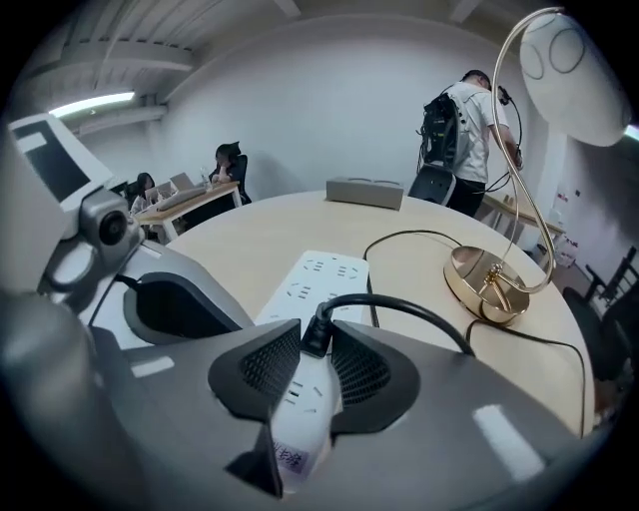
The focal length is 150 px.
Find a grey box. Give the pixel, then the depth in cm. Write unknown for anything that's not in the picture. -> x=364, y=193, 41.6 cm
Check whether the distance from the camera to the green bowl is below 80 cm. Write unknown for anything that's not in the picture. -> unknown
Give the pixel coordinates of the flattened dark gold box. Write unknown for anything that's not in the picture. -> unknown
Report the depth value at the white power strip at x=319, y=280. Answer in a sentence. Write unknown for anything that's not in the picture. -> It's roughly 16.2 cm from the lens.
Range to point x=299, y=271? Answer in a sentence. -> It's about 17.3 cm away.
